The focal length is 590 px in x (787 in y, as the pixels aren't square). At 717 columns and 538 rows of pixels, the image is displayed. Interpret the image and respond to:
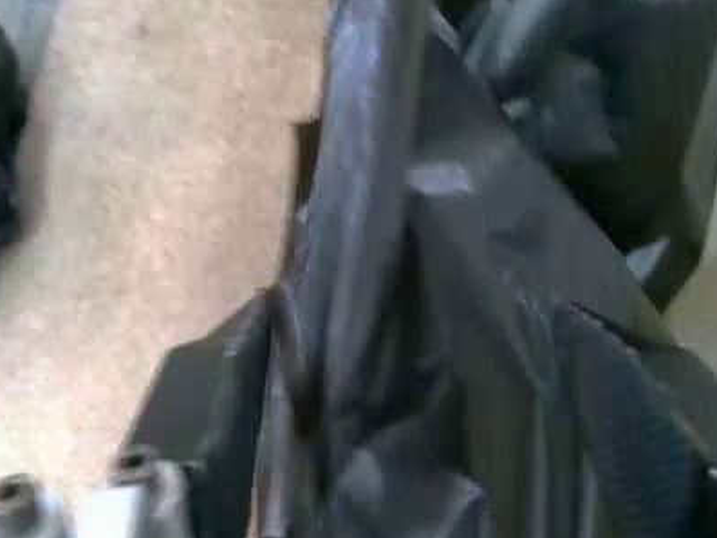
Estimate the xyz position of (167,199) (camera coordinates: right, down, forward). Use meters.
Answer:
(-0.179, -0.048, 0.545)

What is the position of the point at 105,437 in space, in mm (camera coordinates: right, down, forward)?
(-219, 109, 490)

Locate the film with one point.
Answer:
[425,349]

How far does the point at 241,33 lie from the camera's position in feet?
1.889

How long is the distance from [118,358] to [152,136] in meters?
0.167

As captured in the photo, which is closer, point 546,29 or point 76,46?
point 546,29

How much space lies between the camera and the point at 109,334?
20.43 inches

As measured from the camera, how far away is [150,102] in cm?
58.1

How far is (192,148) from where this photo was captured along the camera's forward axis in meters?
0.554

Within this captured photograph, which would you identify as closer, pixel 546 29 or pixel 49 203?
pixel 546 29

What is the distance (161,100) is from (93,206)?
0.103m

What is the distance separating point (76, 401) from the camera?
0.508m

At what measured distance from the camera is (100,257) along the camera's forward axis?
0.545 meters

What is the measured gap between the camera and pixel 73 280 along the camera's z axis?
21.49 inches

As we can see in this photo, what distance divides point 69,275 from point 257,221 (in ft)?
0.636

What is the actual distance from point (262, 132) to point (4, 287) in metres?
0.283

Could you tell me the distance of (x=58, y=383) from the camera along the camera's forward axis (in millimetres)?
518
